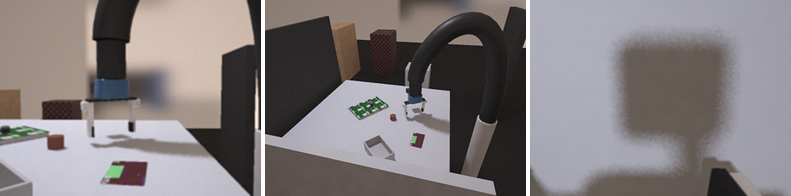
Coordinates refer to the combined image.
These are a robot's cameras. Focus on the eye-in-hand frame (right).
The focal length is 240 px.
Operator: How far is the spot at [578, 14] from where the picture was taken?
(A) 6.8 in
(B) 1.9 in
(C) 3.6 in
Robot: (C)
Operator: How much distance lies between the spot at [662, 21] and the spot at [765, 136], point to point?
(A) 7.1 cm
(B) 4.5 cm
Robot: (A)
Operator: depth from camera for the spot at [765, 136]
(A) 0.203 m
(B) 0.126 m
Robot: (B)
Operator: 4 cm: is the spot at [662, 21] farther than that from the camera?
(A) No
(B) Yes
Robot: (B)
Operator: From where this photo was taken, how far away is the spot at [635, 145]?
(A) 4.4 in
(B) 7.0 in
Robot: (A)
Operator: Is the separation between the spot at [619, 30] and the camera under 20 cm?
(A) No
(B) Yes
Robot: (B)
